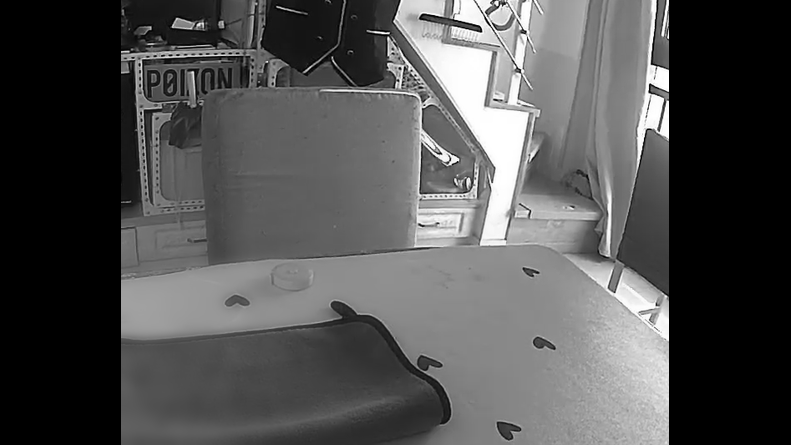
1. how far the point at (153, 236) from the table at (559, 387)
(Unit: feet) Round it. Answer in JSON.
{"result_ft": 6}
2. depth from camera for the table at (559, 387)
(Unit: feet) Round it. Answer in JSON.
{"result_ft": 2}
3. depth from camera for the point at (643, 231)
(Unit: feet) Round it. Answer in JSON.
{"result_ft": 6}
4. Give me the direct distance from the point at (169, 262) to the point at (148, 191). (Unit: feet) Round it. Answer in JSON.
{"result_ft": 1}
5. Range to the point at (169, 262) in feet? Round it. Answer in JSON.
{"result_ft": 7}
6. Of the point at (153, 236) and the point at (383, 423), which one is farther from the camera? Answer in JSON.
{"result": "point at (153, 236)"}
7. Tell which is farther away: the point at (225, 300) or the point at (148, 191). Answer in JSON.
{"result": "point at (148, 191)"}
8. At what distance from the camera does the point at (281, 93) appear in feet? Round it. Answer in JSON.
{"result_ft": 6}
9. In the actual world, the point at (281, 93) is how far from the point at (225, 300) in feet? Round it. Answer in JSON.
{"result_ft": 5}
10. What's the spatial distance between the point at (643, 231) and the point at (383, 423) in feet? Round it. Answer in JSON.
{"result_ft": 6}
